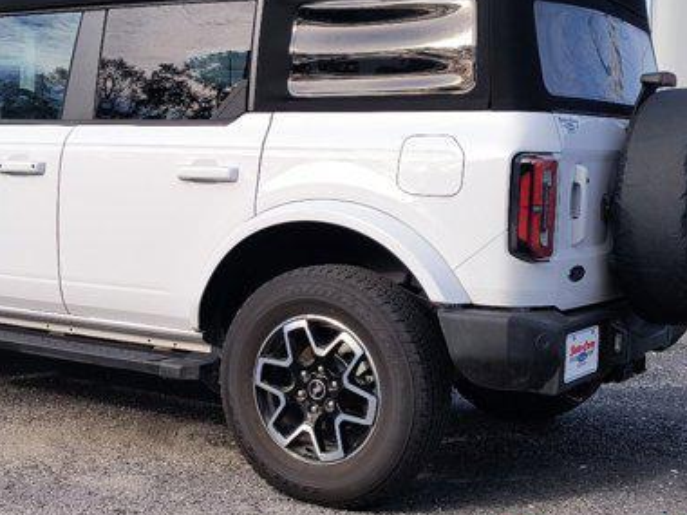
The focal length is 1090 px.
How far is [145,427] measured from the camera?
4.91 meters

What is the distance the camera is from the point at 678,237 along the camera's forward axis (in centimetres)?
383

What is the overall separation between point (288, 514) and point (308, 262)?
101 cm

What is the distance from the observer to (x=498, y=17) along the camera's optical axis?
3816 mm

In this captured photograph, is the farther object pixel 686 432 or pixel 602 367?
pixel 686 432

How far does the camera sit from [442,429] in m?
3.83

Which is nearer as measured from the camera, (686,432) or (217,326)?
(217,326)

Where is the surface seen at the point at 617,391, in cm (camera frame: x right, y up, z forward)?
(148, -73, 609)

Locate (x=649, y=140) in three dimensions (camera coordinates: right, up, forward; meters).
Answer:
(1.06, 0.41, 3.89)

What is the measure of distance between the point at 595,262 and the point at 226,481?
5.28 feet

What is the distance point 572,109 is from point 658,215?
1.65ft

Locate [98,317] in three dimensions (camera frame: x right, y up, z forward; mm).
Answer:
(-1027, -251, 4528)

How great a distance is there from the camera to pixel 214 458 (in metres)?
4.51

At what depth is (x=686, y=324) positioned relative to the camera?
4198mm

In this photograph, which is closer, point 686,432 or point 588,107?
point 588,107

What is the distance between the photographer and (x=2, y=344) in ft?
15.2

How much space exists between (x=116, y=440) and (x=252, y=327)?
1.10 m

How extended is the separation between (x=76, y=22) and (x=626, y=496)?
3.00m

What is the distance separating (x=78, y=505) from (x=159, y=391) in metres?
1.77

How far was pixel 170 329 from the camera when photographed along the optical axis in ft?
14.3

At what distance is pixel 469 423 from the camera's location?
5261 mm
